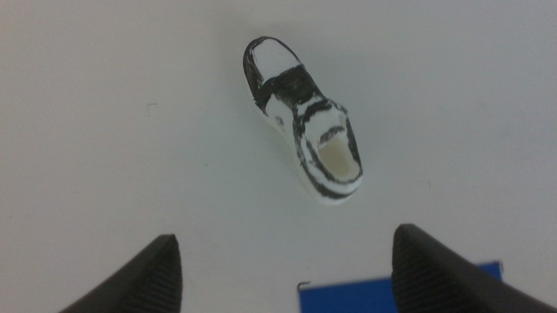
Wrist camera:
### Quick check: fingertips to the shoe, along the approach axis, how far (cm)?
20 cm.

